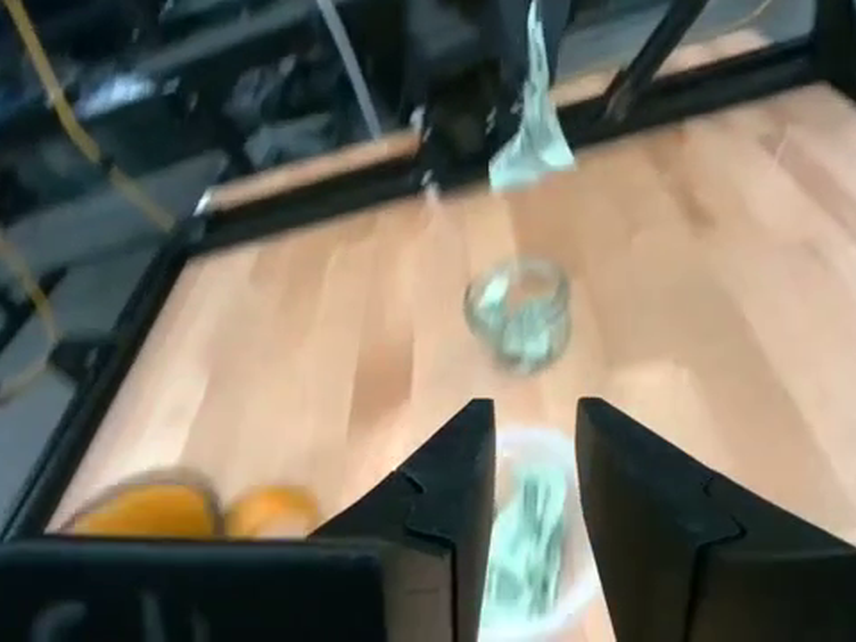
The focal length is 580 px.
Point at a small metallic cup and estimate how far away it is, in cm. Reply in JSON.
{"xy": [518, 311], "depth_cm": 38.9}
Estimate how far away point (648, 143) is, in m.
0.573
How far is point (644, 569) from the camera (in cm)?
6.8
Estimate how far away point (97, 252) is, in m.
2.881
